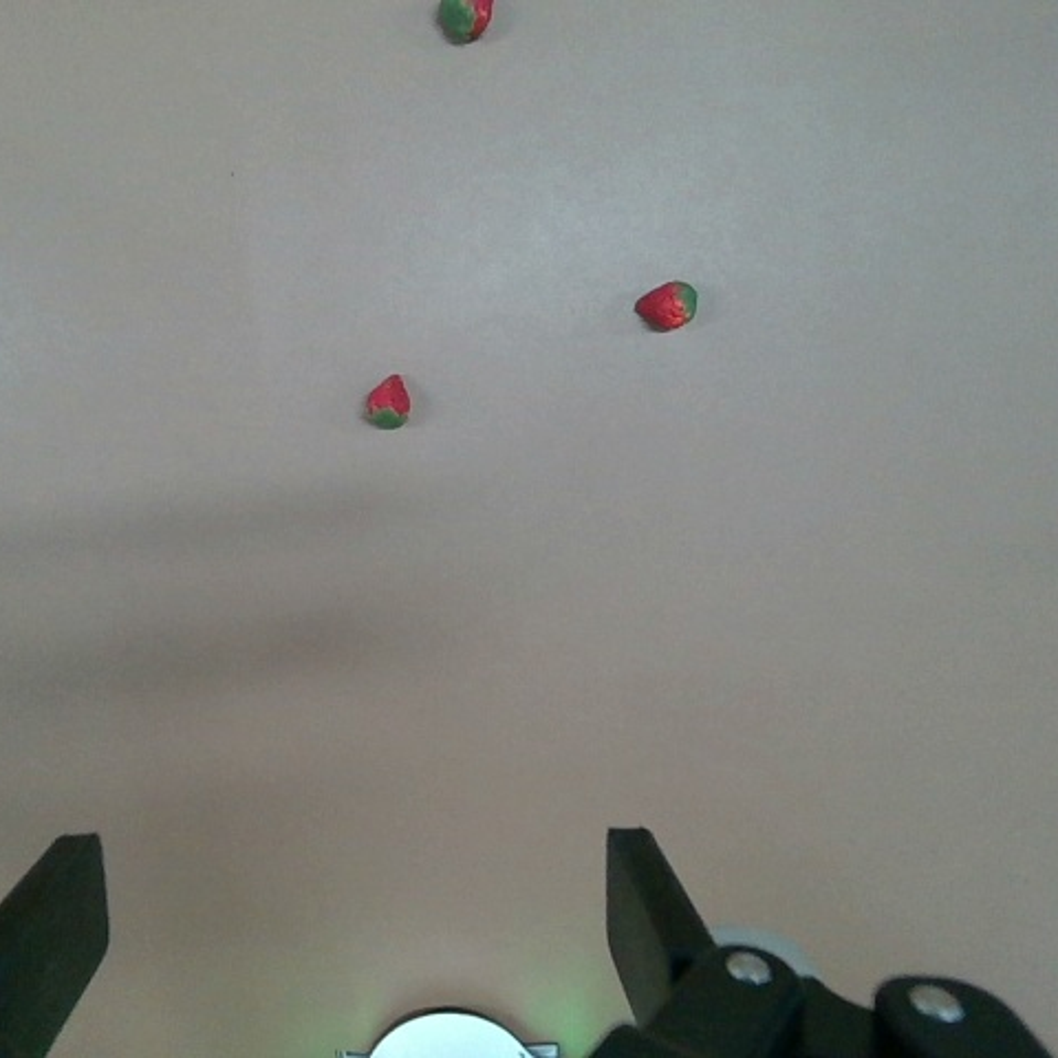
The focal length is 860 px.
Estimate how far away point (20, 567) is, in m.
0.644
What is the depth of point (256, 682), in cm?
65.8
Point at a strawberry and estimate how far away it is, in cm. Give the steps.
Location: (668, 307)
Opposite edges: (645, 319), (694, 294)
Size in pixels = sqrt((694 - 645)^2 + (319 - 294)^2) = 55 px
True size ≈ 3.5 cm
Depth = focal length * true size / size in pixels = 860 * 3.5 / 55 = 54.7 cm
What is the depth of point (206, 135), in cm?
57.5
